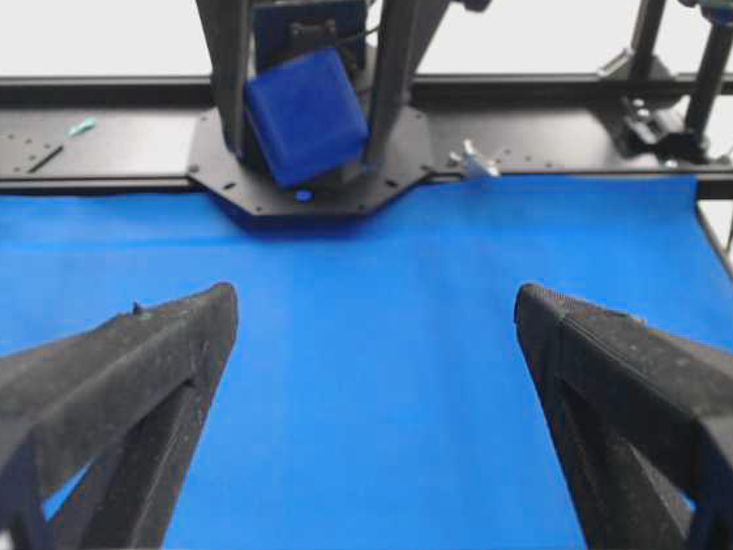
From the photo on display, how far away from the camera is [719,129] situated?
782 mm

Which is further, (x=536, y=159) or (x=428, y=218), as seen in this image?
(x=536, y=159)

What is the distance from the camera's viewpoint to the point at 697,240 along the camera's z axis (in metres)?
0.658

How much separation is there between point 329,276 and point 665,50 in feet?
1.621

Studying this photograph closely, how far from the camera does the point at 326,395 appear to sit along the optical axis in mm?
539

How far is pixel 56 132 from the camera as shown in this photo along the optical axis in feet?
2.496

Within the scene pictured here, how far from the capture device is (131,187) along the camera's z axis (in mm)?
673

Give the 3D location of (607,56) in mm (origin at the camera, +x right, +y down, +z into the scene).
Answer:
(256, -233, 882)

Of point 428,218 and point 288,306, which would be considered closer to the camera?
point 288,306

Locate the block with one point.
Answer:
(305, 116)

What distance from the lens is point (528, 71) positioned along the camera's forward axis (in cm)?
85.4

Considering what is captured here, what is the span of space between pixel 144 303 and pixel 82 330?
4.6 cm

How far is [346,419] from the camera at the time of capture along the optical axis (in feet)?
1.725

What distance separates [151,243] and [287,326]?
14.0 centimetres

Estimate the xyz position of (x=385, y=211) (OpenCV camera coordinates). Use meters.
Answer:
(0.015, -0.051, 0.663)

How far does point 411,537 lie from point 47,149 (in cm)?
48.9

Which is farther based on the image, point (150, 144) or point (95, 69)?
point (95, 69)

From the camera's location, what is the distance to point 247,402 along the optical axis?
533 mm
